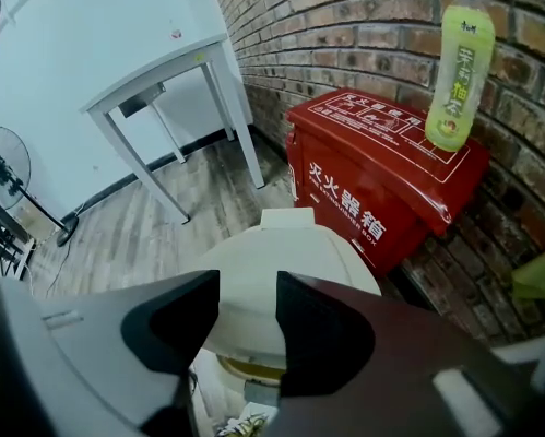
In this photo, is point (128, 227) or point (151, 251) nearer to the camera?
point (151, 251)

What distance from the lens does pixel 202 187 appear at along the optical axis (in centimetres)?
102.6

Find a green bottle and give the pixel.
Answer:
[458, 60]

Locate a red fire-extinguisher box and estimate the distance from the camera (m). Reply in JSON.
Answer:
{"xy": [381, 181], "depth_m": 0.196}

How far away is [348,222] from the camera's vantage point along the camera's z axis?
1.085ft

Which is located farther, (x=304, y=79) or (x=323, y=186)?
(x=304, y=79)

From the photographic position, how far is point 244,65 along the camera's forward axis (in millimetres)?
781

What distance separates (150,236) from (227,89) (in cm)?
91.5

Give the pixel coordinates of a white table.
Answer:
(162,84)

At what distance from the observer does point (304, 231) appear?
11.33 inches

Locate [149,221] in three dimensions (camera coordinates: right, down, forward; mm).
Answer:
(-812, 42, 921)

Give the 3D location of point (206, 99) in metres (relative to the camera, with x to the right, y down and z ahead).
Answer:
(-0.529, -0.973, 1.073)

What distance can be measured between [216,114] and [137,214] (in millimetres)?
1063

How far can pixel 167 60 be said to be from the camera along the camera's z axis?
1.017 feet

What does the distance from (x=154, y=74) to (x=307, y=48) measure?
1.671 ft

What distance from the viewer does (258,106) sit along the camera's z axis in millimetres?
974

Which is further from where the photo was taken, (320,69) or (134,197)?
(134,197)

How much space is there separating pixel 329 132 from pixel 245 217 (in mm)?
652

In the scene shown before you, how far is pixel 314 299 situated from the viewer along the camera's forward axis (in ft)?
0.241

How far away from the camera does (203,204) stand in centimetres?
93.3
